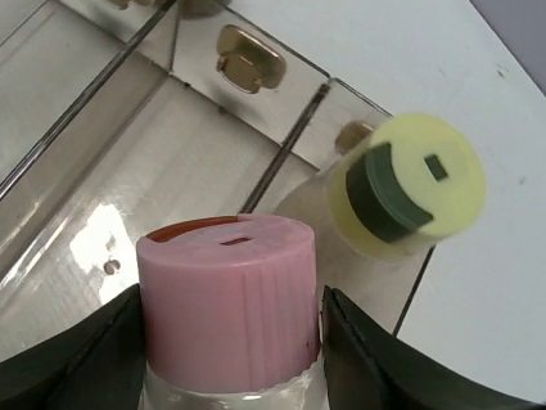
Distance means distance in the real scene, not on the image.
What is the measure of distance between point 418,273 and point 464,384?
0.144 meters

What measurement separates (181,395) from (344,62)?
0.857 feet

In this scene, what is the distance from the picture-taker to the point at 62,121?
196 mm

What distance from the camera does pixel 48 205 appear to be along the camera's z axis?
242 mm

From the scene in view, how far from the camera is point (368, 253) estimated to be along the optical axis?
0.188 meters

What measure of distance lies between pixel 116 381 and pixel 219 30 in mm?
186

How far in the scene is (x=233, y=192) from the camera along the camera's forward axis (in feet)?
0.896

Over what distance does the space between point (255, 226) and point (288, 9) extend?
237 millimetres

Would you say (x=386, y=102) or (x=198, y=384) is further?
(x=386, y=102)

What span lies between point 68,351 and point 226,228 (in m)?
0.055

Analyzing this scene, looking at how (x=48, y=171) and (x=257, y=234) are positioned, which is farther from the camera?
(x=48, y=171)

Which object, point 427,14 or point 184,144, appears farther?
point 427,14

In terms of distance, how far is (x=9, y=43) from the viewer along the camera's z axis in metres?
0.268

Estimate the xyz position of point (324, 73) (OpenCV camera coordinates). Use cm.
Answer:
(2.3, -5.9, 23.2)

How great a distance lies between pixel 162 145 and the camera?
0.890 ft

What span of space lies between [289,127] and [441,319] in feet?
0.447

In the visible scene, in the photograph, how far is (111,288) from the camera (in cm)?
23.7

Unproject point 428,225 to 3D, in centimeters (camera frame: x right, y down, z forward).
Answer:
(5.1, 0.7, 16.7)

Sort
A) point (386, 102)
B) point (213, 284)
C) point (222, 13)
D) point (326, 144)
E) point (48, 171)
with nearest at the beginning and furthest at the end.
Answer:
point (213, 284) < point (48, 171) < point (222, 13) < point (326, 144) < point (386, 102)

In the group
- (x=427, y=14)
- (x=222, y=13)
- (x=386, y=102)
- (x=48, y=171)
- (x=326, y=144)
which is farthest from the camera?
(x=427, y=14)

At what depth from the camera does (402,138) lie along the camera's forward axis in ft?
0.581

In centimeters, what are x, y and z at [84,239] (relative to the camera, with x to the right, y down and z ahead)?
(-9.2, 1.7, 24.1)

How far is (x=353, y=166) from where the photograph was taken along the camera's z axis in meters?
0.178
